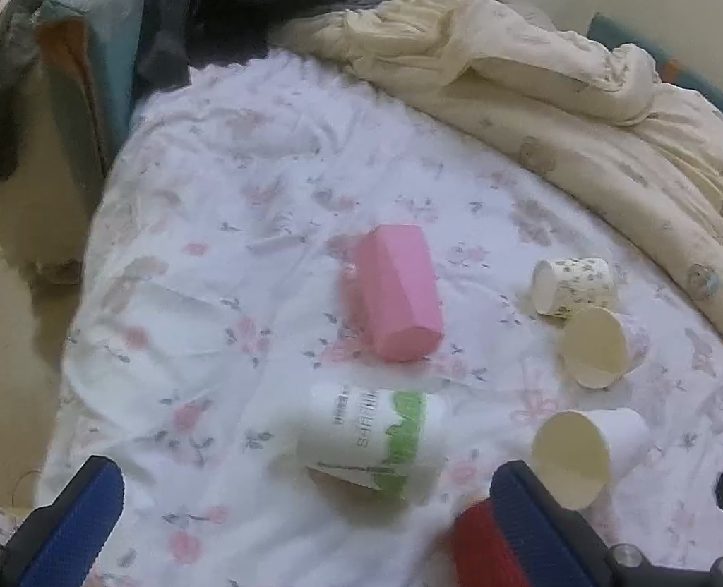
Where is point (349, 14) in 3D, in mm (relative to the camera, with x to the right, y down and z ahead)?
(-4, -563, 746)

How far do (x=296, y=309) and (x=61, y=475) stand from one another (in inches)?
8.55

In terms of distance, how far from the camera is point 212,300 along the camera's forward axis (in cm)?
30.8

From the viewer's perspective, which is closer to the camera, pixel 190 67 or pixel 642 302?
pixel 642 302

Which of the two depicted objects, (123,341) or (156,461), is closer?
(156,461)

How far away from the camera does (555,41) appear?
55.1 centimetres

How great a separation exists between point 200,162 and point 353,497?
39.2 cm

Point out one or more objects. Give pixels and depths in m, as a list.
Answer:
- bed (233, 563): 0.205 m

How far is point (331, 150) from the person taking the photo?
0.519m

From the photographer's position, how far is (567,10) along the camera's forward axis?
1.336 meters

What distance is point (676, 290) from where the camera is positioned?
459 millimetres

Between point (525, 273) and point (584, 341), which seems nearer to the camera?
point (584, 341)

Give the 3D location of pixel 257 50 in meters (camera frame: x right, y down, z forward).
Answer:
(-0.192, -0.499, 0.767)

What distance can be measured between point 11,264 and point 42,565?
1.049 m

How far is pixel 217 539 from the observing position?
213 millimetres

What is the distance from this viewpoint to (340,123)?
56.4 centimetres

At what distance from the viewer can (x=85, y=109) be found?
1.278 feet

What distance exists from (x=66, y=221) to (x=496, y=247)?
78.7 cm
